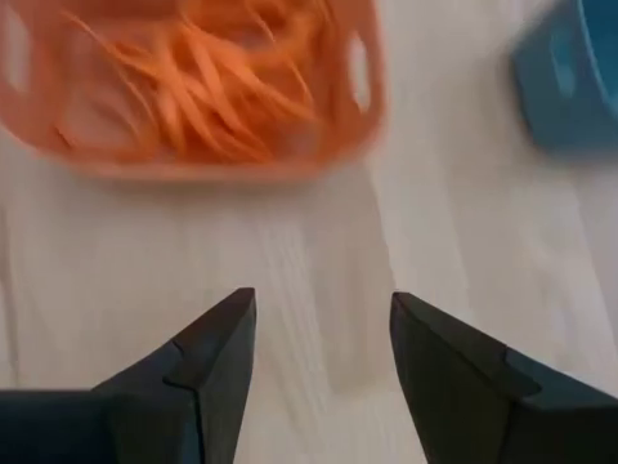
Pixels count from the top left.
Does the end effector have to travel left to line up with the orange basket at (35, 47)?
yes
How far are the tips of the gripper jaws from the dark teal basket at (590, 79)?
0.206 m
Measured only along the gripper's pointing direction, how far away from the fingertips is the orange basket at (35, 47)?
0.101 m
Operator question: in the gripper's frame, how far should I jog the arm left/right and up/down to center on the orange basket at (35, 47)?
0.120 m to the left, 0.069 m up
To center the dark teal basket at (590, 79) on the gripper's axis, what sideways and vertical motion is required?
0.146 m to the right, 0.056 m up
